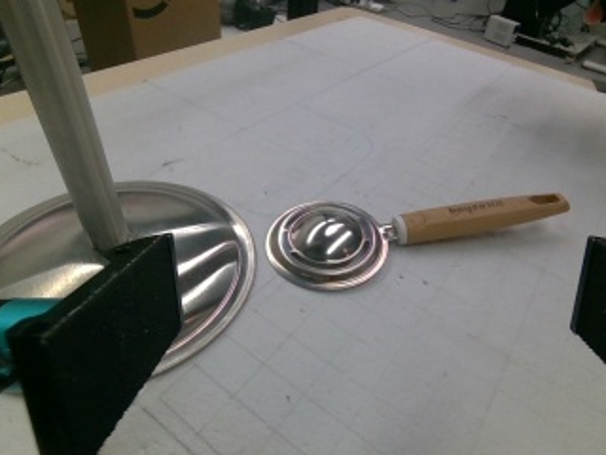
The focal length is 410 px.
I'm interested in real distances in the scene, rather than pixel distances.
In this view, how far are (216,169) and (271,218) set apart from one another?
6.7cm

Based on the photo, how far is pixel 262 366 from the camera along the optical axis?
193 millimetres

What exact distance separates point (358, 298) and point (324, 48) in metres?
0.398

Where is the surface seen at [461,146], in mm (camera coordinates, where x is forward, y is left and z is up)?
(362, -144, 73)

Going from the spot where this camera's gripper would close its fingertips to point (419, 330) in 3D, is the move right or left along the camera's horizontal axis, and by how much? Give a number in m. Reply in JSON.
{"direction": "right", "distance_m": 0.043}

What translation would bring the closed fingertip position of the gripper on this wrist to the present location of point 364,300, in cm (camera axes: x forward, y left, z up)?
(11.3, -1.6, -3.3)

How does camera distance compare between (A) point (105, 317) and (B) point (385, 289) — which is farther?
(B) point (385, 289)

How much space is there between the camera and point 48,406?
0.057 m

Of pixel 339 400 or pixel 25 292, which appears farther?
pixel 25 292

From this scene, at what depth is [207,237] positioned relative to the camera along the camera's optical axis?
247mm

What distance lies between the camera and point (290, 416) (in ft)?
0.579

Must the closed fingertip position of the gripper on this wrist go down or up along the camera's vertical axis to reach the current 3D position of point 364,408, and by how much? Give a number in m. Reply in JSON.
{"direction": "down", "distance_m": 0.073}

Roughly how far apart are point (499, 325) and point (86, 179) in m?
0.219

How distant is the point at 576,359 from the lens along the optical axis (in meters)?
0.204

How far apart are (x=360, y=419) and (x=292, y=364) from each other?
0.040 meters

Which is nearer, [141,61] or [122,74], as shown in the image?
[122,74]

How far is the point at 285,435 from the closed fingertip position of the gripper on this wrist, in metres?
0.101

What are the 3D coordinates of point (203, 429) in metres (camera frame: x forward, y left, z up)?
(0.171, 0.040, -0.083)

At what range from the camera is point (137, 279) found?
7.5cm

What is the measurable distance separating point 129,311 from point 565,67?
10.056 ft

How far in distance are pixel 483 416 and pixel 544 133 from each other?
12.81 inches

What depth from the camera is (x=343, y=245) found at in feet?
0.819

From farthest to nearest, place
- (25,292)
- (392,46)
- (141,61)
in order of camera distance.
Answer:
(392,46) > (141,61) > (25,292)

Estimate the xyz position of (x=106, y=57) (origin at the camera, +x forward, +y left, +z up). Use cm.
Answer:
(168.1, 77.0, 67.0)

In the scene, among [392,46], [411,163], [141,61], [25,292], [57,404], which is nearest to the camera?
[57,404]

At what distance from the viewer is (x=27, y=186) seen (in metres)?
0.279

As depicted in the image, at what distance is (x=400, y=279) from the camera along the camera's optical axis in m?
0.239
